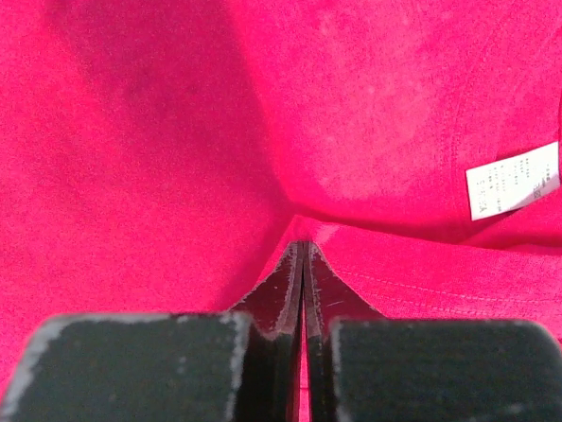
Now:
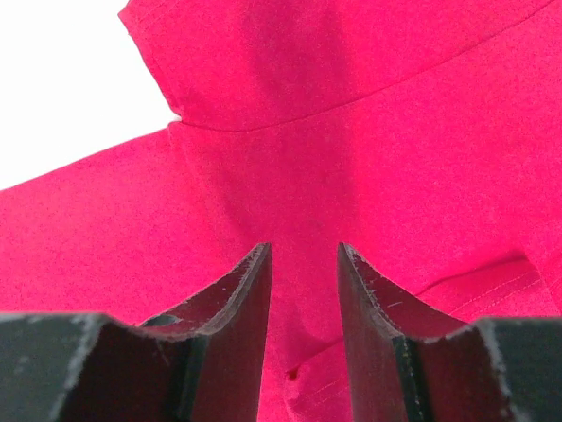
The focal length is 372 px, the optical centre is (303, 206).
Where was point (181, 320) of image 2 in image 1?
on the gripper
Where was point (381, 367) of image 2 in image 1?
on the gripper
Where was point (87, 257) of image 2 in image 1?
out of view
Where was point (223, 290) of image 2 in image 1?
on the gripper
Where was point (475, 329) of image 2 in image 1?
on the gripper
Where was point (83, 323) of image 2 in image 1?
on the gripper
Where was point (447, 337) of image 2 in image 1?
on the gripper
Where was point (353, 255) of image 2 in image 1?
on the gripper
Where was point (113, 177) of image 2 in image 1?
out of view
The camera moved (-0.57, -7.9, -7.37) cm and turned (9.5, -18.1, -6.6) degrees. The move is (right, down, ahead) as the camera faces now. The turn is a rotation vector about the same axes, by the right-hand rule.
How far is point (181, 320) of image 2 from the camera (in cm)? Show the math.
Same point in image 1: it moves with the camera, so can't triangulate
Depth by eye ≈ 7.5 cm
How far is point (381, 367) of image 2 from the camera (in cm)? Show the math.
Same point in image 1: it moves with the camera, so can't triangulate
Depth by eye ≈ 6.3 cm
